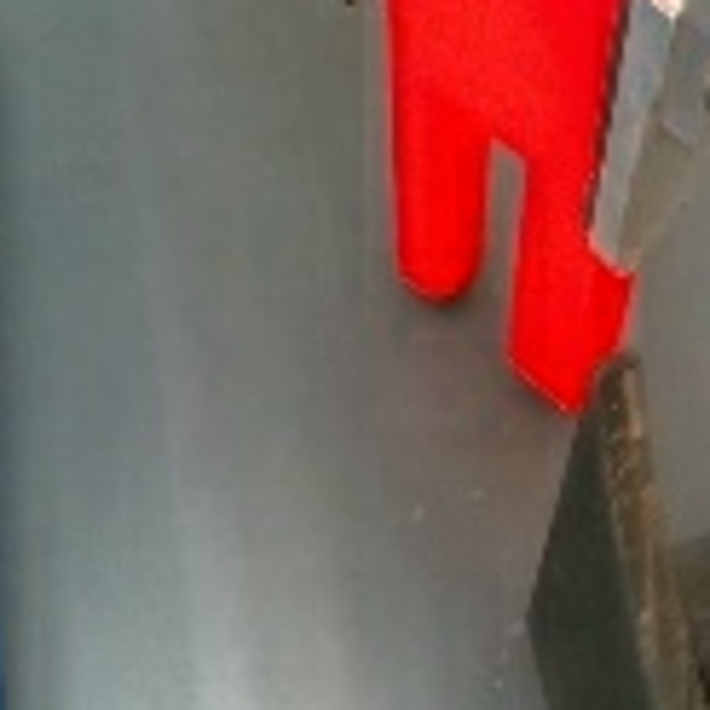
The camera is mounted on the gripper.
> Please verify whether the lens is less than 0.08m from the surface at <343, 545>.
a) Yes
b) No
b) No
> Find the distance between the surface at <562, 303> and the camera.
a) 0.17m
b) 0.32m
a) 0.17m
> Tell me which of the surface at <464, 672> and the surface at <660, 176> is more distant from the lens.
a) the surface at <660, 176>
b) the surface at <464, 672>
b) the surface at <464, 672>
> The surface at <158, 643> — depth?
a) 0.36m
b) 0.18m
b) 0.18m
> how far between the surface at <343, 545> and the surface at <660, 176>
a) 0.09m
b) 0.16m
a) 0.09m
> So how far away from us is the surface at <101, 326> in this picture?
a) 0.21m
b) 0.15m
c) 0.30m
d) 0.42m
a) 0.21m
